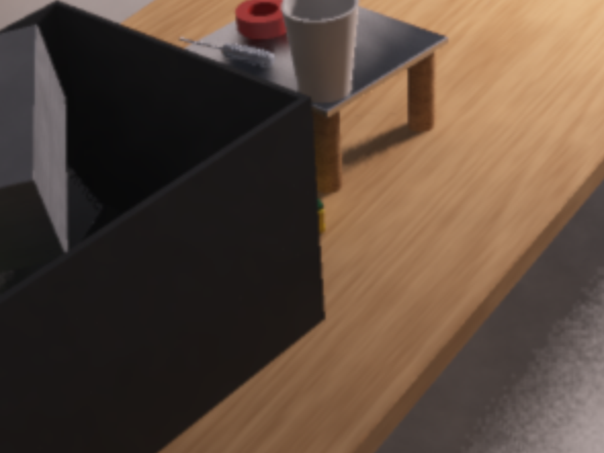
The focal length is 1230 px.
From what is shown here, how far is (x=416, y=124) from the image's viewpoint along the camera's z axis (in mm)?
1278

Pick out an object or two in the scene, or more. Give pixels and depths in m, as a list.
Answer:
- cup (322,42): 1.099 m

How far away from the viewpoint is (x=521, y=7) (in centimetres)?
147.8

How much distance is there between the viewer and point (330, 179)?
1.197 metres

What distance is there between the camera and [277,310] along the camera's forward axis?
100.3 centimetres

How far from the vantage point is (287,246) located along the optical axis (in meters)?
0.981

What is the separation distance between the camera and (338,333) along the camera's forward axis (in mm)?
1051

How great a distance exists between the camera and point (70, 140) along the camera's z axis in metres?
1.166

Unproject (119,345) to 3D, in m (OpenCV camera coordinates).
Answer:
(-0.127, 0.084, 0.865)

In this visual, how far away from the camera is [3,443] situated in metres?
0.809

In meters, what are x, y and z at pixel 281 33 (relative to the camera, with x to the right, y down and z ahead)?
(-0.020, -0.195, 1.254)
